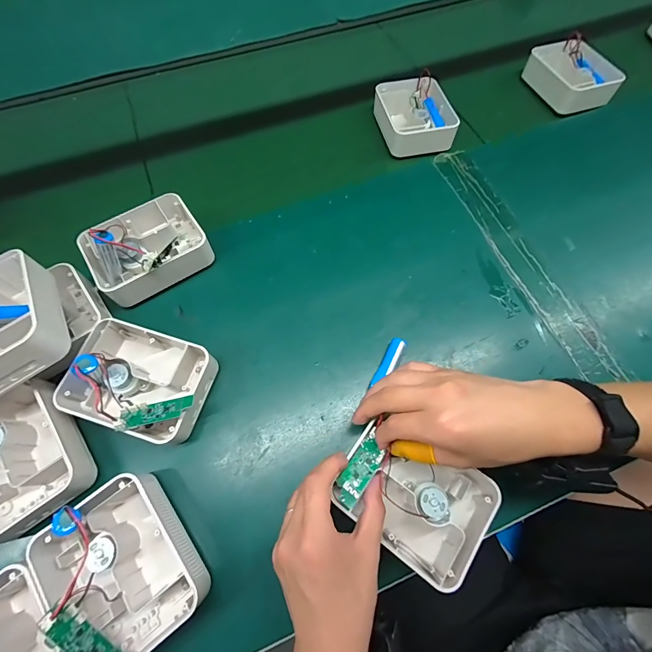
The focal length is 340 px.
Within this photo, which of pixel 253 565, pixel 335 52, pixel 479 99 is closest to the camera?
pixel 253 565

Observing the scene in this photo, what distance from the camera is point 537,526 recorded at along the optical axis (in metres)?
0.483

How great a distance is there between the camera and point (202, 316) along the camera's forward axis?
0.406 m

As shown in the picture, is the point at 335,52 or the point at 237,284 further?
the point at 335,52

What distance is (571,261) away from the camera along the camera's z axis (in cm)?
42.8

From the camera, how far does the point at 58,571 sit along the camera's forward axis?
0.289 m

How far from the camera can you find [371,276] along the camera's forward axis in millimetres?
431

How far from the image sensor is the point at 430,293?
0.420m

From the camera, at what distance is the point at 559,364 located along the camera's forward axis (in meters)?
0.384

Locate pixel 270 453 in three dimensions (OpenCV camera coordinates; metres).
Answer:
(-0.057, 0.131, 0.352)

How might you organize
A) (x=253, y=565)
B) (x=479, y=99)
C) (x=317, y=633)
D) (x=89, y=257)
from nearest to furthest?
(x=317, y=633)
(x=253, y=565)
(x=89, y=257)
(x=479, y=99)

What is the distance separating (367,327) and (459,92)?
1.607 feet

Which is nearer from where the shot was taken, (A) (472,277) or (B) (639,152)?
(A) (472,277)

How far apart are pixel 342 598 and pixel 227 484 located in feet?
0.500

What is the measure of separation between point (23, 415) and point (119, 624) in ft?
0.728

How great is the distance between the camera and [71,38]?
657 mm

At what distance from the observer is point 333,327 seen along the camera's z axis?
0.403m

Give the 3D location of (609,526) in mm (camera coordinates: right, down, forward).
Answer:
(373, 264, 449)

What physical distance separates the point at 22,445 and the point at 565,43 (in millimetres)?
931

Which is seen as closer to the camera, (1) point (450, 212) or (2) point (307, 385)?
(2) point (307, 385)

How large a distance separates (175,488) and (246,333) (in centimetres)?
17.3

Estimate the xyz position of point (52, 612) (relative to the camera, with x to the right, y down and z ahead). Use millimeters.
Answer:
(-202, 212, 252)

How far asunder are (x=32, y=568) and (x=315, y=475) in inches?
9.51
